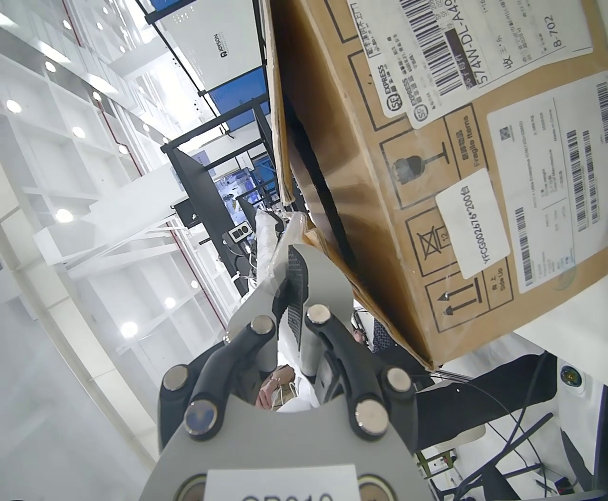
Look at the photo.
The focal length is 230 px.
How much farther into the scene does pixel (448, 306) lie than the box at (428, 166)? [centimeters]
2.1
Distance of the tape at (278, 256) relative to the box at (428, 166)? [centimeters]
8.4
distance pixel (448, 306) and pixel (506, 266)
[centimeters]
4.0
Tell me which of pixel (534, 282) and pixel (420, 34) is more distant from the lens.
pixel (534, 282)
